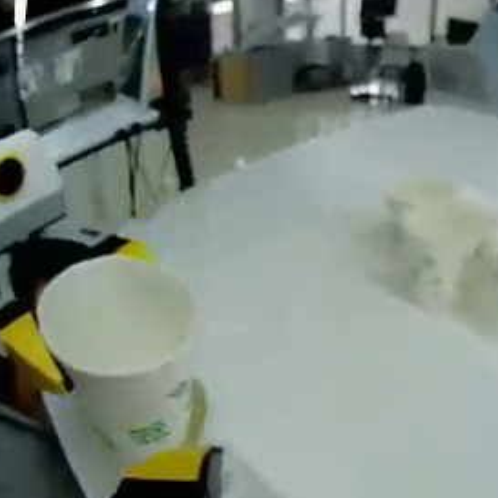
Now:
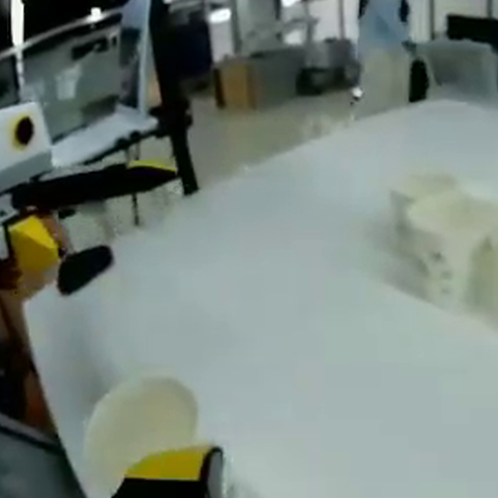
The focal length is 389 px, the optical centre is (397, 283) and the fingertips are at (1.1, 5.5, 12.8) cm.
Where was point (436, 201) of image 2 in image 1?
[431, 208]
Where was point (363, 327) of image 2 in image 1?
[356, 329]
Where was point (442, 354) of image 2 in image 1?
[431, 359]
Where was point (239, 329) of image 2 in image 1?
[235, 324]
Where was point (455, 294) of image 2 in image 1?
[445, 301]
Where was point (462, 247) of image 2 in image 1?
[454, 254]
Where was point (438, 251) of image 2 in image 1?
[431, 258]
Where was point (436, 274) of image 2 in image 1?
[428, 281]
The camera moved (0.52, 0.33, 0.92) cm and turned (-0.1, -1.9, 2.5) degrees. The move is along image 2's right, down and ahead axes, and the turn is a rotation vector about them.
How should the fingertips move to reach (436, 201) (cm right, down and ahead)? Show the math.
In image 1: (431, 208)
Lens distortion: small
Corrected for the turn = (431, 208) rotated by (0.1, 1.9, -2.5) degrees = (441, 205)
Disparity in x = 441 - 436 = 5 px, too small to triangulate
Depth ~ 34.7 cm
Right of the camera ~ 3.6 cm
Down from the camera ~ -7.5 cm
Offset = (right, down, depth) - fingertips = (3.6, -7.5, 34.7) - (1.1, 5.5, 12.8) = (2.5, -13.0, 21.9) cm
Would closing now pinch that exact spot? no
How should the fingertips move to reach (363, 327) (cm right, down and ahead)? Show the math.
In image 1: (356, 329)
Lens distortion: small
Corrected for the turn = (356, 329) rotated by (0.1, 1.9, -2.5) degrees = (371, 330)
Disparity in x = 371 - 363 = 8 px, too small to triangulate
Depth ~ 34.0 cm
Right of the camera = (x - centre x) * depth / focal length = (363 - 397) * 34.0 / 389 = -3.0 cm
Down from the camera = (y - centre y) * depth / focal length = (327 - 283) * 34.0 / 389 = 3.8 cm
Offset = (right, down, depth) - fingertips = (-3.0, 3.8, 34.0) - (1.1, 5.5, 12.8) = (-4.1, -1.7, 21.2) cm
Would closing now pinch that exact spot? no
